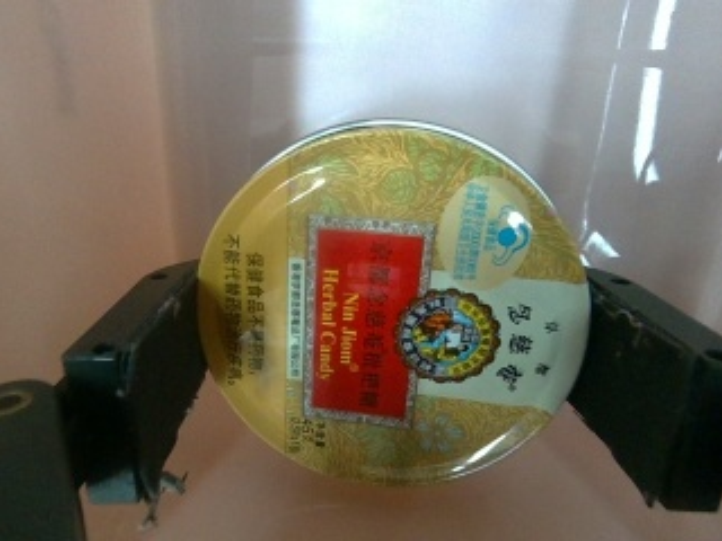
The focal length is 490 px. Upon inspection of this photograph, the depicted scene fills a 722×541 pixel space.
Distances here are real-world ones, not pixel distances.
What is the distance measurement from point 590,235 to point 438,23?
0.06 metres

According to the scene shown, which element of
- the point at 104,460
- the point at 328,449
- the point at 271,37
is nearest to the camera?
the point at 104,460

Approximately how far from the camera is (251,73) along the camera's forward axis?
11.6 cm

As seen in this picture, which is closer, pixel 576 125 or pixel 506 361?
pixel 506 361

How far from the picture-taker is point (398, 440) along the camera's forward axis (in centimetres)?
8.9

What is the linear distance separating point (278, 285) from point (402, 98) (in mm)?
60

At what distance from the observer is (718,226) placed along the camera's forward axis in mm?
123

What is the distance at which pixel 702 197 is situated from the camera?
12.1 centimetres

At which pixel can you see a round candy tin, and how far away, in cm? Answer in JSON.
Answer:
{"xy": [395, 305], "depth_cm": 8.3}

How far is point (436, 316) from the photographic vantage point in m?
0.08

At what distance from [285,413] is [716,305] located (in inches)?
4.47

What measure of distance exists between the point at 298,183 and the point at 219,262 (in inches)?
0.78

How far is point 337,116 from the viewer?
0.12m

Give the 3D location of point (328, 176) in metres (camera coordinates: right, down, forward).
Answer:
(-0.005, -0.015, 0.078)

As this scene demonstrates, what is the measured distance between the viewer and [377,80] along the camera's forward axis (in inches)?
4.55

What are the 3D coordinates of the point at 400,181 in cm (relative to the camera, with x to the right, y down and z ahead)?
(0.6, -1.4, 7.7)

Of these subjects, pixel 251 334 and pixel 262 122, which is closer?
pixel 251 334

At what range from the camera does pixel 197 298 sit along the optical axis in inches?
3.42
